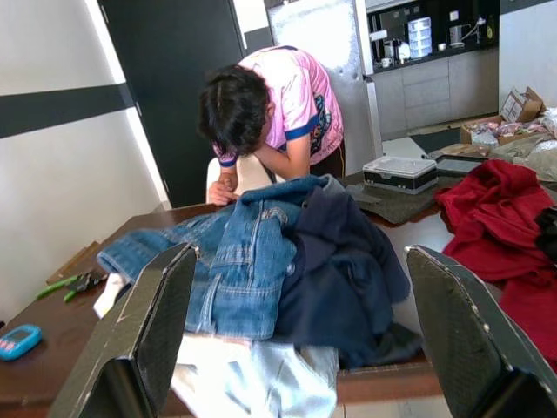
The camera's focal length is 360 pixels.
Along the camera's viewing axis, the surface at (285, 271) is 0.300 metres out.
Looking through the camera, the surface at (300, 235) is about 0.315 metres away.
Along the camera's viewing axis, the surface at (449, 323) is 0.085 metres out.
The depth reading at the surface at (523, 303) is 0.405 metres.
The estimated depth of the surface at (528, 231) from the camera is 0.489 metres.
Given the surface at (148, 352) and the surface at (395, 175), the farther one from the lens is the surface at (395, 175).
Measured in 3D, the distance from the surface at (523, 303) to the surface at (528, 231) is 0.131 metres.
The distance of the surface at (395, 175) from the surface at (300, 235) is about 0.508 metres.
